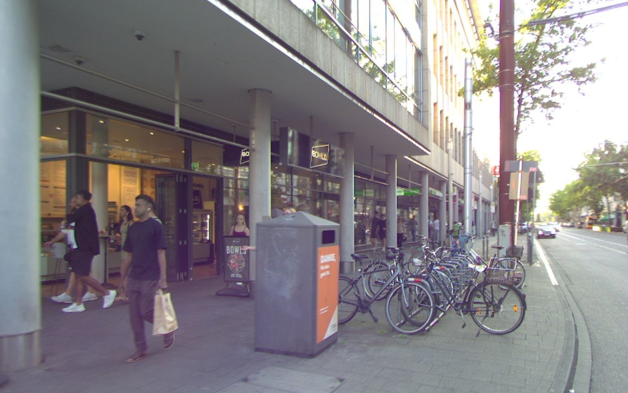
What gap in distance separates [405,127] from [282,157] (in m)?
4.94

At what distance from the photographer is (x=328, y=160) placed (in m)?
11.0

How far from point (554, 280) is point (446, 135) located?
15.7 m

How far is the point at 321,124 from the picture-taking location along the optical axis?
11754 mm

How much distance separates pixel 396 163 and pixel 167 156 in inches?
376

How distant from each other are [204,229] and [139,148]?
3365 mm

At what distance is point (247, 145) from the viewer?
26.9 feet

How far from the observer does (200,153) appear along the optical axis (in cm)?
1665

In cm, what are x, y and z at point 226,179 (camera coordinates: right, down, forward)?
(-277, -51, 1438)

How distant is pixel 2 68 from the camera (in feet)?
14.9

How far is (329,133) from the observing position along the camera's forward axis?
510 inches

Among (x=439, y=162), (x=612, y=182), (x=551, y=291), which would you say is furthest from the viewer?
(x=612, y=182)

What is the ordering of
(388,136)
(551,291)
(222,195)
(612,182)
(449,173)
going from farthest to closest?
(612,182) → (449,173) → (222,195) → (388,136) → (551,291)

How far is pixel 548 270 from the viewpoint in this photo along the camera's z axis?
13433mm

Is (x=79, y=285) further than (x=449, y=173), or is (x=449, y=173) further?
(x=449, y=173)

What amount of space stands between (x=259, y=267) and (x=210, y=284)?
548 centimetres

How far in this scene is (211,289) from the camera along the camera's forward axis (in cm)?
933

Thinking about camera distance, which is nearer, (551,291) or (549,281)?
(551,291)

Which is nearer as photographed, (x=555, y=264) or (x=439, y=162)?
(x=555, y=264)

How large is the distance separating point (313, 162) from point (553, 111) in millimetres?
14056

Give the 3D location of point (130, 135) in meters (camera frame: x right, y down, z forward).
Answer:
(-5.32, -1.69, 13.46)

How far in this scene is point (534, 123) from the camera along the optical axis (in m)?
16.6

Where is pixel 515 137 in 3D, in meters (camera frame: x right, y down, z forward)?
(6.70, -1.87, 14.36)
